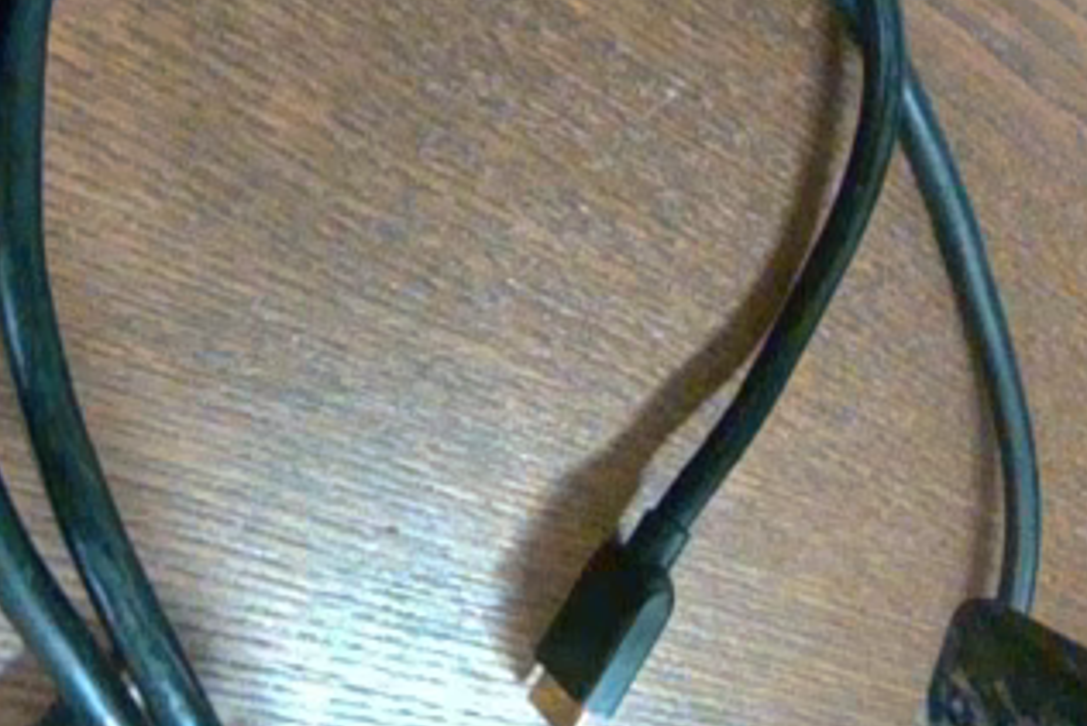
Operator: What's the small plug located at <610, 621>'s width (mm)?
Robot: 14 millimeters
Operator: how far away is the small plug located at <610, 621> from the camera in this shot
Options: 164 millimeters | 264 millimeters | 103 millimeters
Robot: 164 millimeters
